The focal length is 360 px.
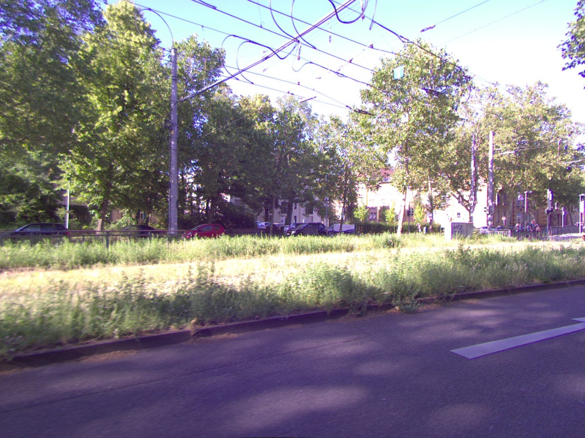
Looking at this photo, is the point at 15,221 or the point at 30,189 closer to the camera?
the point at 15,221

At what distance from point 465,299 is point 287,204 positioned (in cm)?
5797

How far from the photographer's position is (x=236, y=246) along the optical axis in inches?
510

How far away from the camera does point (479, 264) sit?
8.80 m

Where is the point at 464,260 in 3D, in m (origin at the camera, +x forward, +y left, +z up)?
(8.53, -3.98, -0.92)

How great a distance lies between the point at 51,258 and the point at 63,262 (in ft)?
1.00

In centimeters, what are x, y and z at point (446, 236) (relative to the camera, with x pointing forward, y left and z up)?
(2320, -969, -106)

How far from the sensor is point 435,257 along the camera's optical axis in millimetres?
8073

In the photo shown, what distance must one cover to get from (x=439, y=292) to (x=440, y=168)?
3935cm

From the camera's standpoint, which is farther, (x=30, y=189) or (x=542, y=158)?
(x=542, y=158)

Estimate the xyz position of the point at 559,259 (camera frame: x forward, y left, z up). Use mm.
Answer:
(9899, -7097, -1034)

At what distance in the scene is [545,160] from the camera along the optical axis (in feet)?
166

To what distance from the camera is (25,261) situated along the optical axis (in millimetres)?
9042

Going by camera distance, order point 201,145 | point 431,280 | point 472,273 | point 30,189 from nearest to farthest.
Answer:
1. point 431,280
2. point 472,273
3. point 201,145
4. point 30,189

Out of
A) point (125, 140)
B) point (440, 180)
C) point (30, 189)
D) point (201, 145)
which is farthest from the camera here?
point (440, 180)

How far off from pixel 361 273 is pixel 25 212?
120 feet

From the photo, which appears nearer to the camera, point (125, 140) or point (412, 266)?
point (412, 266)

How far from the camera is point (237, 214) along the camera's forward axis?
43.4 metres

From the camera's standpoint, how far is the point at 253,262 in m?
10.3

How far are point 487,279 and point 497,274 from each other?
1.41ft

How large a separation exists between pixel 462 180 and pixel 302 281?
1860 inches

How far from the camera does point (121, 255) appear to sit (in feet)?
34.2

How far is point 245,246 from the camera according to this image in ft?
43.5
